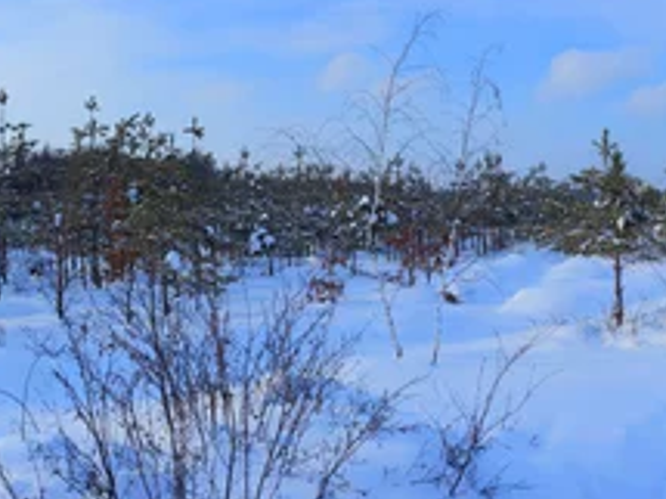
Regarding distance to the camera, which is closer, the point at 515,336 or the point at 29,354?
the point at 29,354

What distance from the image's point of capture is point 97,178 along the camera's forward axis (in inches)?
483

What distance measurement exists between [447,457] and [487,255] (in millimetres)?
23057

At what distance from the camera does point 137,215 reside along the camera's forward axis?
11.2 m

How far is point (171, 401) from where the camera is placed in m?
3.64

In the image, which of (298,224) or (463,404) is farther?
(298,224)

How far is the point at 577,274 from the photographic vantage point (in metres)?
17.9

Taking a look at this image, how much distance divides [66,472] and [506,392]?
12.6 ft

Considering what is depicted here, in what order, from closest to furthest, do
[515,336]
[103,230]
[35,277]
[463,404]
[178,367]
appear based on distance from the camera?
[178,367], [463,404], [515,336], [103,230], [35,277]

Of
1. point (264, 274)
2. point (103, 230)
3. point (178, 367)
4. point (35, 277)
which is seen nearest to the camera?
point (178, 367)

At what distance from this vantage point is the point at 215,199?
21.2m

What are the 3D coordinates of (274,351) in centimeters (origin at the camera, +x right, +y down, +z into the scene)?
(-28, 46, 382)

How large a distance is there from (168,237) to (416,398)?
252 inches

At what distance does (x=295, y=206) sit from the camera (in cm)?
2473

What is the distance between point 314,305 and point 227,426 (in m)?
8.96

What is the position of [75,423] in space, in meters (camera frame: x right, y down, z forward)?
(-1.52, 1.04, 4.74)

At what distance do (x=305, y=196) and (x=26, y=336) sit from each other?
18161 millimetres

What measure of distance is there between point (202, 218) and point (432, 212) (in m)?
9.48

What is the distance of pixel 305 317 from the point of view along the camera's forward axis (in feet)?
34.6

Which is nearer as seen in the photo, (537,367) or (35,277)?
(537,367)

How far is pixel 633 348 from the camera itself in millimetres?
9406

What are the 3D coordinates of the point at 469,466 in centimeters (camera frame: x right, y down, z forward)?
(65, 110, 455)

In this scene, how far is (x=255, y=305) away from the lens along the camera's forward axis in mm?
12178
